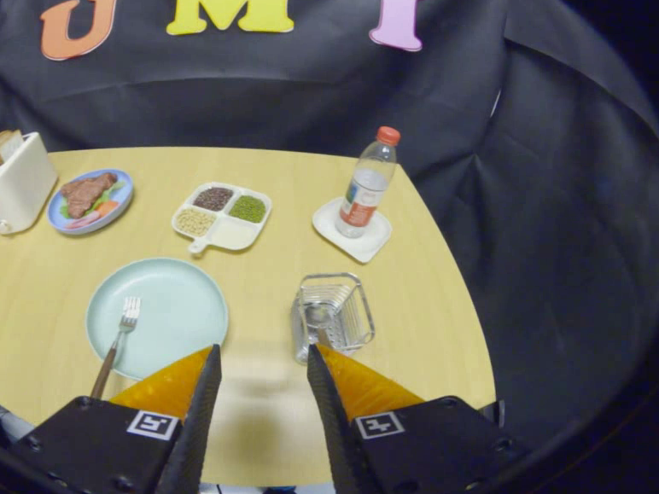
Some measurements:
point <171, 241> depth (from camera)	41.6 centimeters
true distance point <171, 241> to point <422, 79>	83.6 centimeters
distance point <160, 209> to point <172, 139>	37.3 centimeters
d(point <330, 259>, point <285, 35>)	64.7 centimeters
depth at point <172, 139>	66.0 centimeters
which nearer point <117, 249> or point <422, 79>	point <117, 249>
viewer distance to point <160, 209>	45.8 centimeters
distance camera to point <285, 35>	49.0 centimeters
